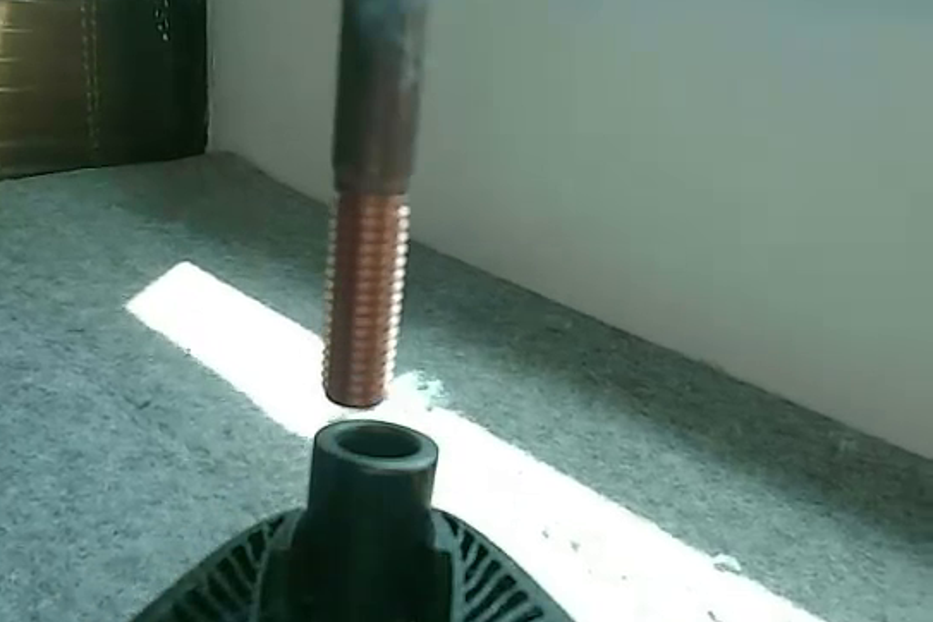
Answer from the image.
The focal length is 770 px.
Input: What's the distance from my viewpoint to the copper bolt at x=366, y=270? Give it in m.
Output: Its depth is about 0.099 m.
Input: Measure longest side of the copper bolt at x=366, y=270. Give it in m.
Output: I'd guess 0.028 m.
